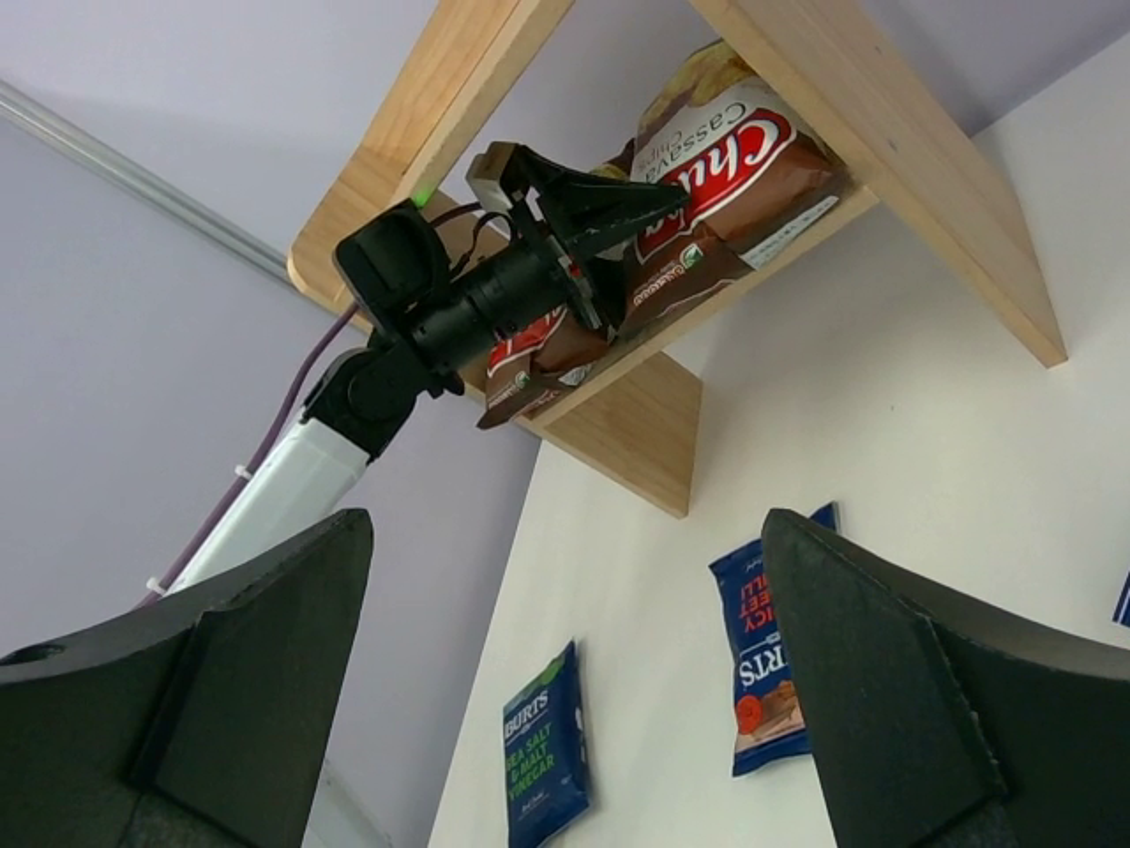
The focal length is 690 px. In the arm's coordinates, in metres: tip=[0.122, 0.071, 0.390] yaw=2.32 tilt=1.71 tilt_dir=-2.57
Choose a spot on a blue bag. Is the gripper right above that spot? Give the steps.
Blue bag: at (767, 707)
Going straight down, the gripper lands: right of the image
Offset right in the image ≈ -0.202 m
Offset up in the image ≈ 0.185 m
Image right, in the arm's axes = (cos(yaw), sin(yaw)) = (cos(2.32), sin(2.32)) = (-0.681, 0.732)
Image up, in the arm's axes = (-sin(yaw), cos(yaw)) = (-0.732, -0.681)
Move = offset right · image right + offset up · image up = -0.202 · (-0.681, 0.732) + 0.185 · (-0.732, -0.681) = (0.002, -0.274) m
Target = tip + move = (0.122, 0.071) + (0.002, -0.274) = (0.124, -0.203) m
Distance to move = √(0.002² + (-0.274)²) = 0.274 m
Lined up (within 0.02 m)? 0.274 ≥ 0.02, so no
